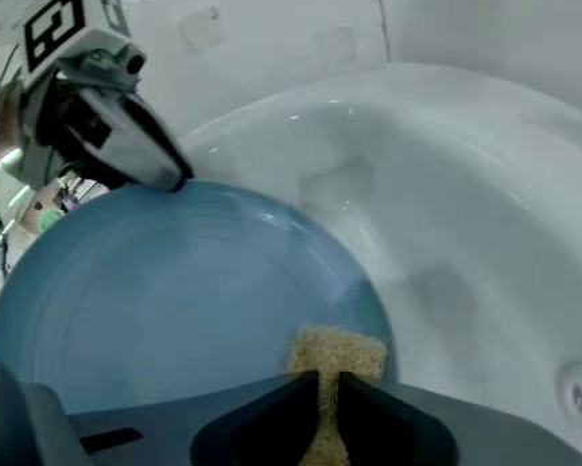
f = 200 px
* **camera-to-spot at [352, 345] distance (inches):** 4.1
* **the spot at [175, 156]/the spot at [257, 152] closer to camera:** spot at [175, 156]
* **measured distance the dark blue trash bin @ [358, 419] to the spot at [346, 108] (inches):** No dark blue trash bin visible.
